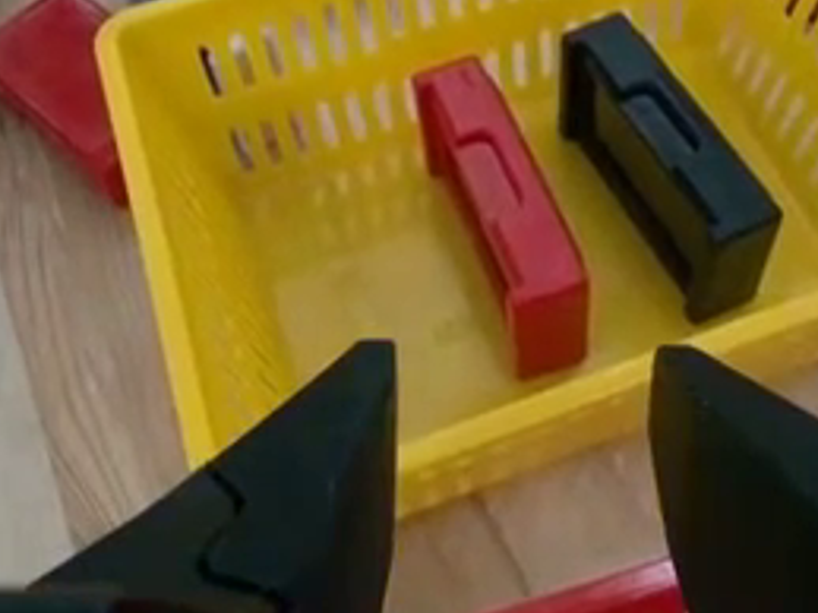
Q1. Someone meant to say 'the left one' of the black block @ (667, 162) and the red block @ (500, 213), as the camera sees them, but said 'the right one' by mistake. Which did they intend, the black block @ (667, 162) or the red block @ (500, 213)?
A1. The red block

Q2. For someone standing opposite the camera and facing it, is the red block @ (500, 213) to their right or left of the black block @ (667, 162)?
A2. Right

